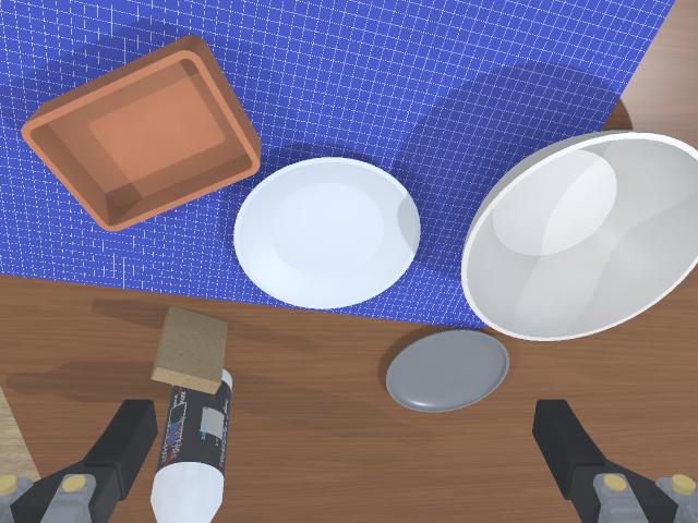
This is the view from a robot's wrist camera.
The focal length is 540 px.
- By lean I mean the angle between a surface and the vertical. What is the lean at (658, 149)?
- Approximately 29 deg.
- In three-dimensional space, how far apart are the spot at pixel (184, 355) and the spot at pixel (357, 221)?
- Approximately 191 millimeters.
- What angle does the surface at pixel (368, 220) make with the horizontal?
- Approximately 0 deg.
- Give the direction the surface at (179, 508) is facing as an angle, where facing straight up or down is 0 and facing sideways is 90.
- Approximately 65 deg.
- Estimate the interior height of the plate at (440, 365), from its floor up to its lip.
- Approximately 8 millimeters.
